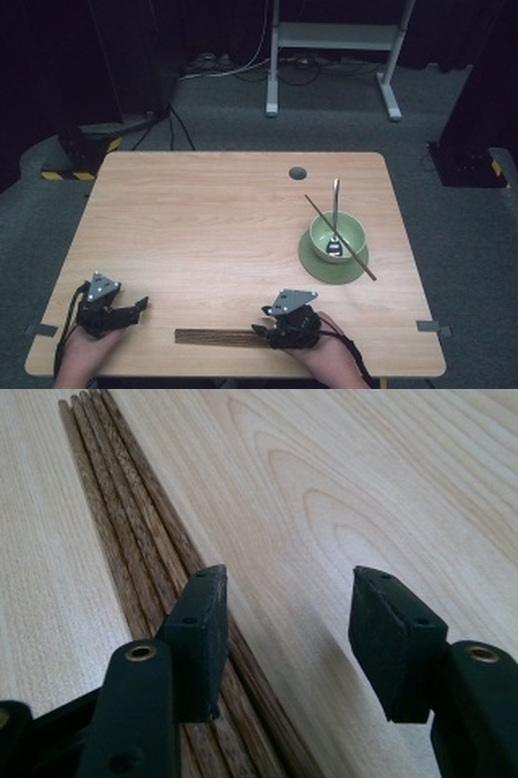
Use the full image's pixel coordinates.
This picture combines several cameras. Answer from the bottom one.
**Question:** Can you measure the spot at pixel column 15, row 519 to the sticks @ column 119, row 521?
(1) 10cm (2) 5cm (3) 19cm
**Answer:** 2

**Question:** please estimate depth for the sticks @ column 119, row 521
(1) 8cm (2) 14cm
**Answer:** 2

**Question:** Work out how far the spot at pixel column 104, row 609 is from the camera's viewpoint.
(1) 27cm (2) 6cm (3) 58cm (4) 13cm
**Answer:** 4

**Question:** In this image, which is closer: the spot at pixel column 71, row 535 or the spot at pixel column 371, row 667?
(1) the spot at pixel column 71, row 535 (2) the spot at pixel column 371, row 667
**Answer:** 2

